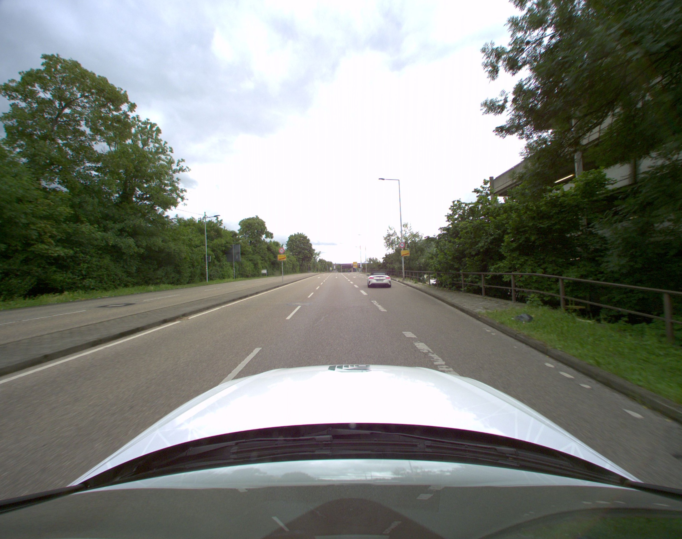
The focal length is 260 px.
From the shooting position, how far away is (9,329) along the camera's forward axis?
672 centimetres

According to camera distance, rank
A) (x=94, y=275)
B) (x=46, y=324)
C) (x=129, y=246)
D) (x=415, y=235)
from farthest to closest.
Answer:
(x=415, y=235) > (x=129, y=246) > (x=94, y=275) > (x=46, y=324)

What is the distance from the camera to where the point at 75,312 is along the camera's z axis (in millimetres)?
9597

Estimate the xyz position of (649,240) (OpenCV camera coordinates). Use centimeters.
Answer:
(758, -68, 638)

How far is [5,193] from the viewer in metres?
10.7

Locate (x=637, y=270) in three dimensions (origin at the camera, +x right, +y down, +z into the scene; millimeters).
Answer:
(8977, 78, 7851)

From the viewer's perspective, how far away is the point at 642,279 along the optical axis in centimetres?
684

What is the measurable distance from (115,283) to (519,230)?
23721mm

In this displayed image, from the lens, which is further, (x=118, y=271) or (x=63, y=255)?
(x=118, y=271)

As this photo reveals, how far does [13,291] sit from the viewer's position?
38.9 feet

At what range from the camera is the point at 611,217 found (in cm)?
613

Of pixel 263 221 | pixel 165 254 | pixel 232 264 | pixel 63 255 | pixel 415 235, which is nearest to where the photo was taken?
pixel 63 255

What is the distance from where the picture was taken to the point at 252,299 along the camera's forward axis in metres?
13.1

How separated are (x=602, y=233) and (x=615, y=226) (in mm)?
428

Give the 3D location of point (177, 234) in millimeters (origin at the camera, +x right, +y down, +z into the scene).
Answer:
(-17940, -3540, 27157)

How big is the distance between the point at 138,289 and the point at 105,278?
2.00 metres

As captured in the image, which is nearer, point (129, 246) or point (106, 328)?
point (106, 328)

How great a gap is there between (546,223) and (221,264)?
35.0 m

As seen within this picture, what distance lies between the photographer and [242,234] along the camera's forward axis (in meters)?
53.4

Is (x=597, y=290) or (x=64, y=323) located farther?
(x=597, y=290)

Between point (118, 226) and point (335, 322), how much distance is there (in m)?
18.9

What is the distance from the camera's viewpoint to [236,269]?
39.4 m

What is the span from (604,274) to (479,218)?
6.94m
